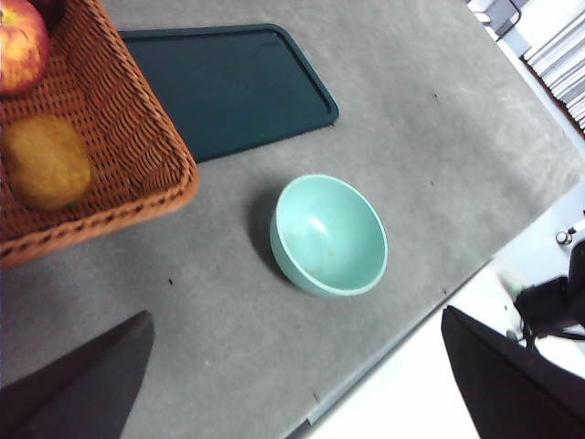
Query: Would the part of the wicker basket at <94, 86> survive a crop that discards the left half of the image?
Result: no
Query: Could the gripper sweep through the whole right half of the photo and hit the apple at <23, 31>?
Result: no
